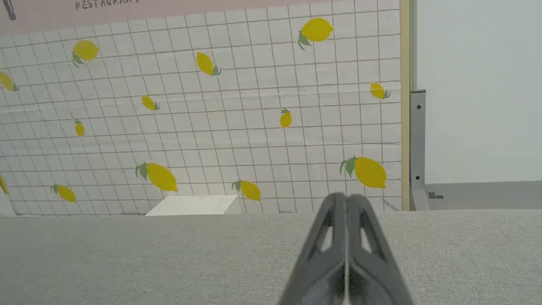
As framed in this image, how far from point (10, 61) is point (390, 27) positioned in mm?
1018

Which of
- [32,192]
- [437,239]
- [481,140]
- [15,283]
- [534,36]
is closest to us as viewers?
[437,239]

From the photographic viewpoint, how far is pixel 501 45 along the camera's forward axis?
0.901 meters

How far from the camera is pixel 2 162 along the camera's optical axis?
1269 mm

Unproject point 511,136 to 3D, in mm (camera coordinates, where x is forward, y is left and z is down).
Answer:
(969, -695, -48)

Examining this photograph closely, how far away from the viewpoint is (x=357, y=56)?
842 mm

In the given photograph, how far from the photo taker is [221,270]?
37.3 centimetres

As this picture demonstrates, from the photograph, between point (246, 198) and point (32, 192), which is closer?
point (246, 198)

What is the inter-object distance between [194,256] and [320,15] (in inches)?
24.94

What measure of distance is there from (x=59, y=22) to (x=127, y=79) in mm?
213

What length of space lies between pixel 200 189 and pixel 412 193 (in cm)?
62.4

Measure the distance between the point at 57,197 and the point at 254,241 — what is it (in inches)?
42.17

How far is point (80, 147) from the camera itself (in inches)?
45.80

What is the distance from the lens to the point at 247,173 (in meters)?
1.040

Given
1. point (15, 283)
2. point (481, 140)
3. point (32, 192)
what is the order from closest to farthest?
point (15, 283), point (481, 140), point (32, 192)

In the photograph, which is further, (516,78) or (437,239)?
(516,78)

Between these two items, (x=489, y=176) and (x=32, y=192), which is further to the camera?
(x=32, y=192)

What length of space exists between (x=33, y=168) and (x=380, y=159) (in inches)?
41.75

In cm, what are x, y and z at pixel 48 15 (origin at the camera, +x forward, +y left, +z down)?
(102.7, 55.9, -34.7)

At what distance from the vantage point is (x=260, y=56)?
91.0 centimetres

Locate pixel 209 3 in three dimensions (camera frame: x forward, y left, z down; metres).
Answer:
(0.900, 0.139, -0.347)

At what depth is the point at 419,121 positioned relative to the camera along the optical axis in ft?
3.336

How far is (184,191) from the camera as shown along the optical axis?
1.123 meters
